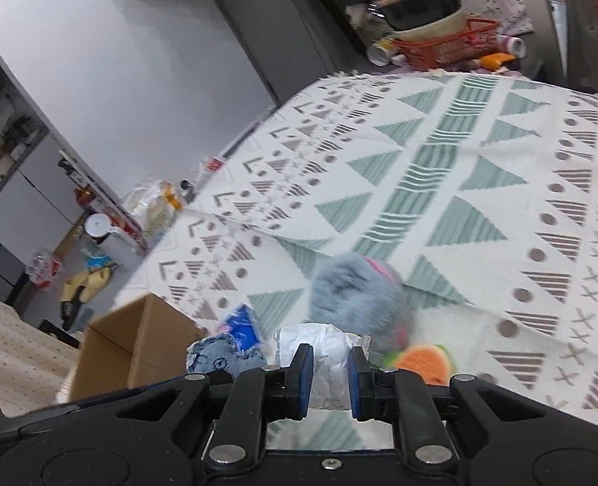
Input: Which of these is closer to the viewer: point 119,44 or point 74,206?
[A] point 74,206
[B] point 119,44
Output: [B]
Input: Give the depth of point 267,18 relative to the camera.
[A] 51.3 inches
[B] 11.8 inches
[C] 106.9 inches
[D] 24.6 inches
Output: [A]
Input: 10 inches — is point 323,386 closer than that to the camera?
[A] No
[B] Yes
Output: [B]
Input: So how far is point 119,44 from point 122,18?
[A] 4.9 inches
[B] 1.2 inches
[C] 2.0 inches
[D] 3.1 inches
Output: [A]
Input: Please estimate how far point 74,206 lies from point 267,18.
[A] 33.8 inches
[B] 74.1 inches
Output: [B]
Input: Out of point 105,15 and point 540,367, which is closer in?
[A] point 105,15
[B] point 540,367
Output: [B]
Input: Tell me how far into the scene point 122,18 sits, measured from the camera.
[A] 43.5 inches
[B] 74.6 inches
Output: [A]
